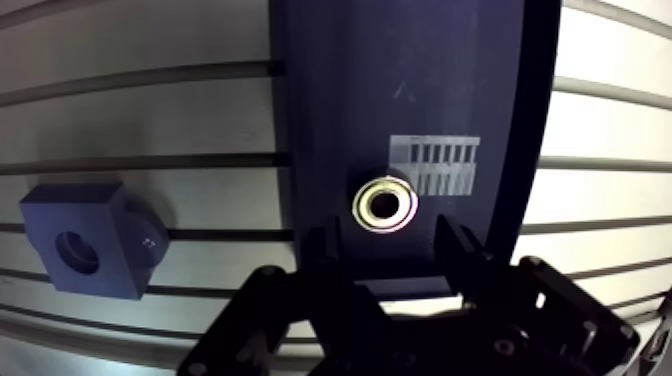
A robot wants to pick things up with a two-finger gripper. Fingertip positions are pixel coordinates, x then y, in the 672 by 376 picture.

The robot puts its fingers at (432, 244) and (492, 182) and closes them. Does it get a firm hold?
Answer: No

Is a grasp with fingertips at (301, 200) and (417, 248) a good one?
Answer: No

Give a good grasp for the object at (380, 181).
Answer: [[318, 179], [432, 220]]

